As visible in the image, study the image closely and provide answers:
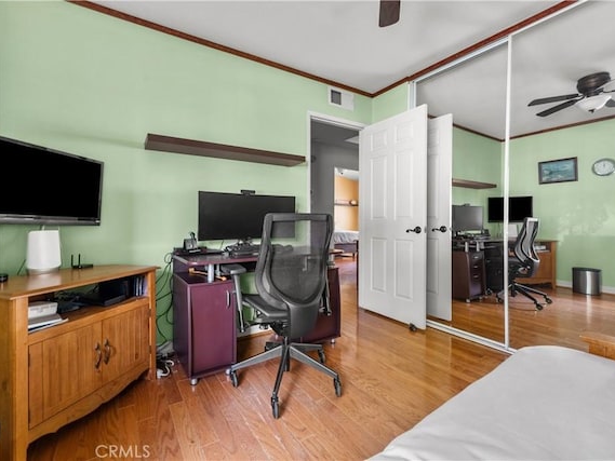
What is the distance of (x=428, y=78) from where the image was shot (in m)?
3.07

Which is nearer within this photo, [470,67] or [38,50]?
[38,50]

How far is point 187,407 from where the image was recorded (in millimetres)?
1603

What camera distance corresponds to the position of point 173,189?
2317 millimetres

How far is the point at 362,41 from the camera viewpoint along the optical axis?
252 cm

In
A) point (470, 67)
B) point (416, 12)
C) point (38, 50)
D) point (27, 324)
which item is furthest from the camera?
point (470, 67)

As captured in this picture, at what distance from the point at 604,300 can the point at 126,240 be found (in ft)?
14.7

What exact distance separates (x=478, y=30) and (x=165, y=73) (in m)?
2.63

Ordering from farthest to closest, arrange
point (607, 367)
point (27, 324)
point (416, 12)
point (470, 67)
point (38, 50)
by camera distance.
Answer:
1. point (470, 67)
2. point (416, 12)
3. point (38, 50)
4. point (27, 324)
5. point (607, 367)

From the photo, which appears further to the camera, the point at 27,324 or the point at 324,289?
the point at 324,289

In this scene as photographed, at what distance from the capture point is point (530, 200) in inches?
115

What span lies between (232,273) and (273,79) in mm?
2086

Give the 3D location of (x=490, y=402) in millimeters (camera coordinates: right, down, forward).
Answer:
(435, 410, 685)

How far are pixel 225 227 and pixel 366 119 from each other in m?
2.26

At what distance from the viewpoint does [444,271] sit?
9.93ft

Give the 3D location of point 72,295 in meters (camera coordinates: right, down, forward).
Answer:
(-1.46, 0.40, 1.72)

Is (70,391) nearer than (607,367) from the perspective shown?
No

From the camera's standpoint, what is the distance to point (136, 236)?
7.10 ft

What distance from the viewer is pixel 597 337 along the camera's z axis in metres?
1.12

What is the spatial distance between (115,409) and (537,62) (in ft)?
14.1

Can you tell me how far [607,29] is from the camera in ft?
7.47

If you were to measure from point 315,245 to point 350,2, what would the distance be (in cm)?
183

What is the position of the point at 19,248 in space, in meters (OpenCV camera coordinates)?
(-1.79, 0.11, 1.71)
